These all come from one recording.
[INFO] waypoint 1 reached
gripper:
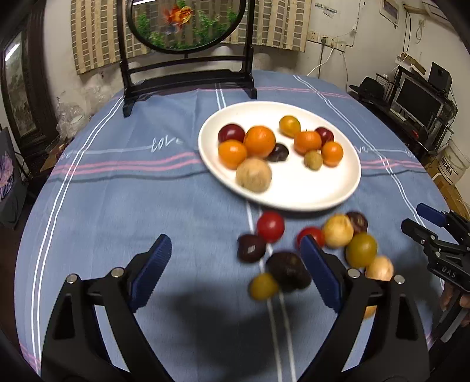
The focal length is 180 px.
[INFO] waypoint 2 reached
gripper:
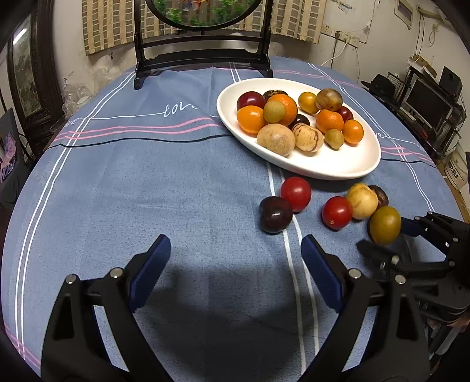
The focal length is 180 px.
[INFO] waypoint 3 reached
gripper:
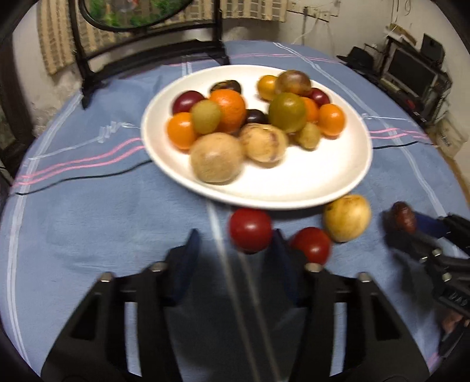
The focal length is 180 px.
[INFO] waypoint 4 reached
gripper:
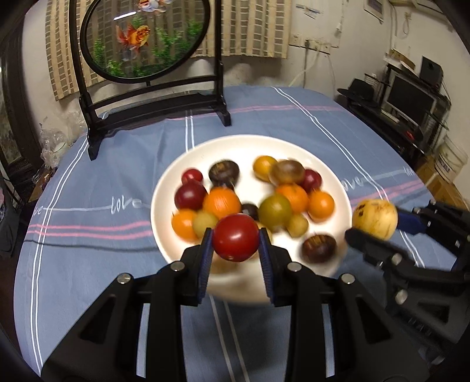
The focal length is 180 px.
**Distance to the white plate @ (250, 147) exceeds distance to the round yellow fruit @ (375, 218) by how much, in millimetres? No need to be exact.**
about 206 mm

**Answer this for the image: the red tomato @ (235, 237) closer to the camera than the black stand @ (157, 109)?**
yep

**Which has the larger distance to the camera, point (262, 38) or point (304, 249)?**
point (262, 38)

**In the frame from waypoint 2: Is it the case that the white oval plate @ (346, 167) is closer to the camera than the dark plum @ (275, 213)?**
nope

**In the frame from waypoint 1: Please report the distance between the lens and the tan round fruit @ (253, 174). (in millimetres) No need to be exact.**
about 203 mm

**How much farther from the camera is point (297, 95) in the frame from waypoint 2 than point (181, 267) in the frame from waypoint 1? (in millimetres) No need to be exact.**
146 mm

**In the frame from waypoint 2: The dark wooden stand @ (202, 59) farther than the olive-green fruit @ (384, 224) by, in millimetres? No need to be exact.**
about 265 mm

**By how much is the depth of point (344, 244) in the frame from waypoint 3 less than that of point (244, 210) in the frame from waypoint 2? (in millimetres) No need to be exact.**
40 mm

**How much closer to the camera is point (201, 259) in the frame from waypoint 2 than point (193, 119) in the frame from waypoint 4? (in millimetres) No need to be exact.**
294 mm

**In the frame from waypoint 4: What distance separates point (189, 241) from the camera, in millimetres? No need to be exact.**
about 192 mm

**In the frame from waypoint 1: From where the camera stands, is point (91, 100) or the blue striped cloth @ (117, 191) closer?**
the blue striped cloth @ (117, 191)

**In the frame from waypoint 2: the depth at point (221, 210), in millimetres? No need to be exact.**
about 162 mm

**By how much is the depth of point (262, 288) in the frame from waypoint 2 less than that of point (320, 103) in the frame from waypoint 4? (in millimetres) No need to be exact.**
371 mm

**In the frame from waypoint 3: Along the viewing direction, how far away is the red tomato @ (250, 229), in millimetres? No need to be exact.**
about 106 mm

